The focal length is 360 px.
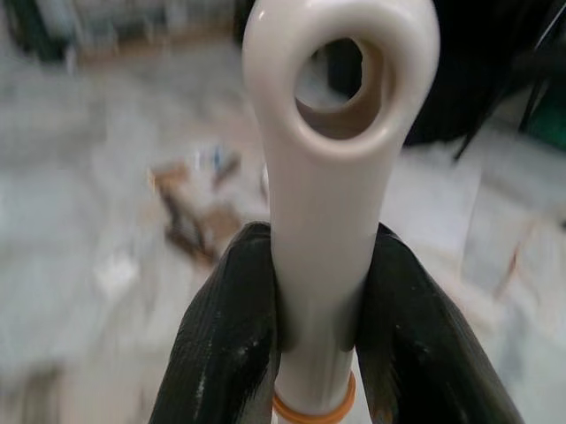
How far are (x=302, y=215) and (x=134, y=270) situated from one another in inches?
40.83

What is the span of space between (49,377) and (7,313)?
0.767 feet

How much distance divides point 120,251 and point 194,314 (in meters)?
1.10

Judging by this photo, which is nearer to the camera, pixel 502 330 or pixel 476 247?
pixel 502 330

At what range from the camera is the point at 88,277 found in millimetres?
982

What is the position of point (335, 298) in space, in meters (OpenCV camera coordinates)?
(0.009, 0.017, 0.070)

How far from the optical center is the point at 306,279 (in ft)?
0.22

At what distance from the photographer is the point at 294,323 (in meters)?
0.07

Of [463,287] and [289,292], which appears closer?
[289,292]

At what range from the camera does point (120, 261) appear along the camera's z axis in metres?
1.01

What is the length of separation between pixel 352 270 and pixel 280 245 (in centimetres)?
1.4

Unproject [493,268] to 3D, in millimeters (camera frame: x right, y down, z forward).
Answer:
(563, 162, 976)

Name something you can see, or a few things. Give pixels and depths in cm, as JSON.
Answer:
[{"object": "broom handle", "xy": [332, 177], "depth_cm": 5.8}]

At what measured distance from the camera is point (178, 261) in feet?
3.32

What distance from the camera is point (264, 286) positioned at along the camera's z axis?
0.06 meters

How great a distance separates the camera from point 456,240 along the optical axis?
105.1cm

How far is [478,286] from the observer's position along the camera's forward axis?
3.082ft

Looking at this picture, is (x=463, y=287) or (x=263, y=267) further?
(x=463, y=287)
